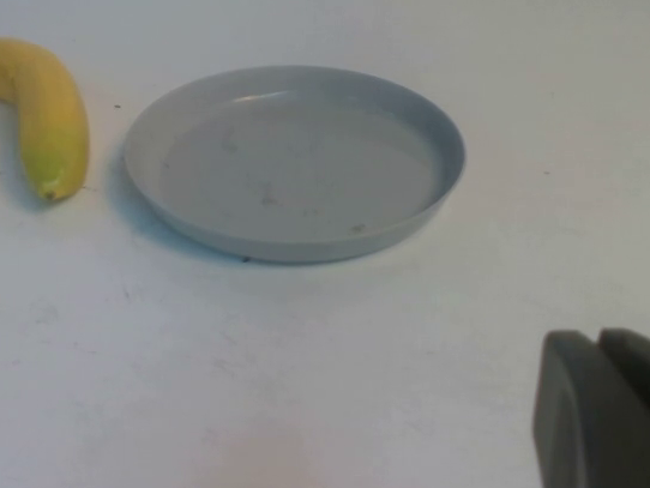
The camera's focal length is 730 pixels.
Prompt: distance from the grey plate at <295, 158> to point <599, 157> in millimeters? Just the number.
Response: 188

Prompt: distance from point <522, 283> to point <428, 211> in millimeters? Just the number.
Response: 59

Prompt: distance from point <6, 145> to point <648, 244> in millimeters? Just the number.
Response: 370

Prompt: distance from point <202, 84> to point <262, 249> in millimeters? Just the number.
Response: 161

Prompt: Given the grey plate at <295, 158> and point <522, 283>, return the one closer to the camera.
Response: point <522, 283>

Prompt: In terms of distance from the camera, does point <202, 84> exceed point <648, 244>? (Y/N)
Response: Y

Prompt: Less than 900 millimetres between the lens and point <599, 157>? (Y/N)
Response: Y

